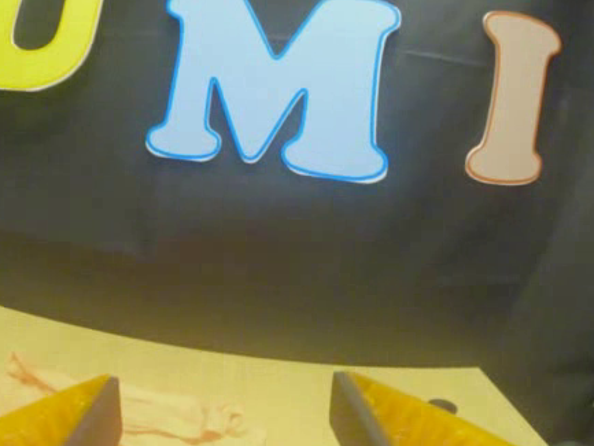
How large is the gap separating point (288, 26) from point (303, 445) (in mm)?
639

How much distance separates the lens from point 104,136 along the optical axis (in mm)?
594

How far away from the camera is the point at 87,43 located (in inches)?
21.99

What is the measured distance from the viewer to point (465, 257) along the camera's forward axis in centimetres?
66.9

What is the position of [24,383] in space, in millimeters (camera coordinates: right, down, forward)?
(-345, 249, 455)

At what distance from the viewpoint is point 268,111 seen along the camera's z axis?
1.930 ft

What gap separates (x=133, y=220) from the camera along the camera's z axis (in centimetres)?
61.9

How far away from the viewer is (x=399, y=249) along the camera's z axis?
2.148ft

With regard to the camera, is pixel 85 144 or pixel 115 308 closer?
pixel 85 144

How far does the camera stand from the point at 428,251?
65.9 cm

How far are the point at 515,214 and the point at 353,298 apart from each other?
12.03 inches

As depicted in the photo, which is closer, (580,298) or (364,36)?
(364,36)

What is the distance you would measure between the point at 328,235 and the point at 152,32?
43.4 centimetres

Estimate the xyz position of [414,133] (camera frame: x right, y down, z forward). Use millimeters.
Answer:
(173, -142, 602)

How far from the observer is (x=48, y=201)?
605mm

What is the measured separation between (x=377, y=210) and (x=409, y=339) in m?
0.270

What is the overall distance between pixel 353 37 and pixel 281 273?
40.6cm

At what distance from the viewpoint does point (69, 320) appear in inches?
25.91

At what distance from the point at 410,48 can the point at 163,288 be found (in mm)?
553

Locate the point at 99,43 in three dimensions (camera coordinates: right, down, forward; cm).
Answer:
(-29.4, -31.3, 56.5)
